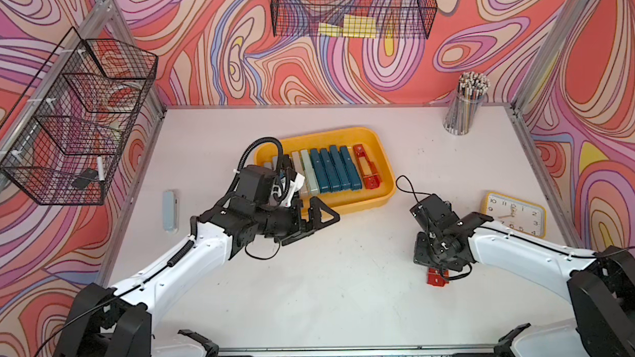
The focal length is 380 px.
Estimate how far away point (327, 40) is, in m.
1.10
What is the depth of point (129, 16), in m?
1.01
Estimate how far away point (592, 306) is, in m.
0.43
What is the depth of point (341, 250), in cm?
92.2
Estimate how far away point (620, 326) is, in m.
0.43
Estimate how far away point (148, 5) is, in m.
0.99
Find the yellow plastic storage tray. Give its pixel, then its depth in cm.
(378, 143), 105.7 cm
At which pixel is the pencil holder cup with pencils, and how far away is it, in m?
(472, 87), 1.026 m
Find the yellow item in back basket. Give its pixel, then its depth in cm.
(351, 22), 92.5 cm
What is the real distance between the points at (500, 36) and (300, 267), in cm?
84.7
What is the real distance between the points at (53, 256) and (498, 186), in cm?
111.8
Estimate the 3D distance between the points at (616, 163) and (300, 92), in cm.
85.9
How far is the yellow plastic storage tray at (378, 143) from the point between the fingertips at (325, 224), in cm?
34.1
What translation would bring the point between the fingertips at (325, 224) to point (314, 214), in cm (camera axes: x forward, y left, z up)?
-9.2, 2.3, 3.8
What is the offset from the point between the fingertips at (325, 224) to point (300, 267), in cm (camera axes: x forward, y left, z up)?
9.3, 6.0, -12.3
